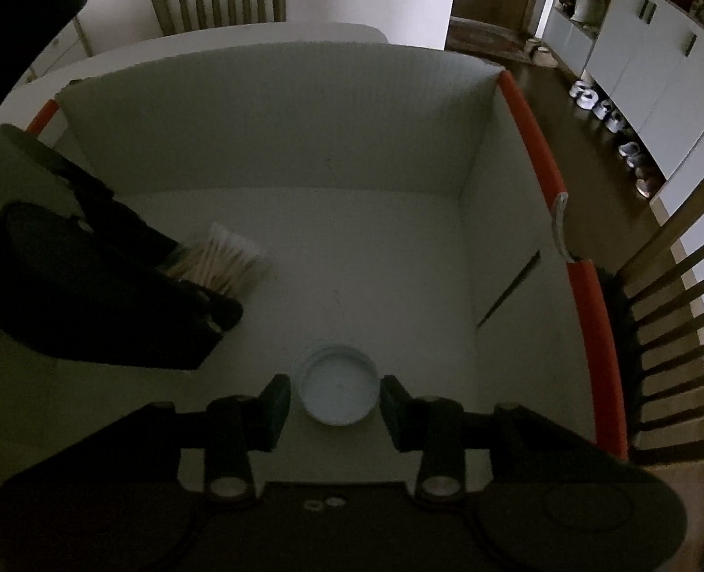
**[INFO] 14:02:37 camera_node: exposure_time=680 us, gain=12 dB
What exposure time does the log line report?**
680 us

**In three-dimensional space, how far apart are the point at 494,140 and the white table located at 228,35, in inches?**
16.2

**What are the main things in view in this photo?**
Box, round lid, bundled sticks, grippers, shoes, cabinets, chair, table

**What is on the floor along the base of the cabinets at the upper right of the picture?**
It is a row of shoes.

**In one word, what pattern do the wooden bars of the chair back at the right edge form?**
Slatted

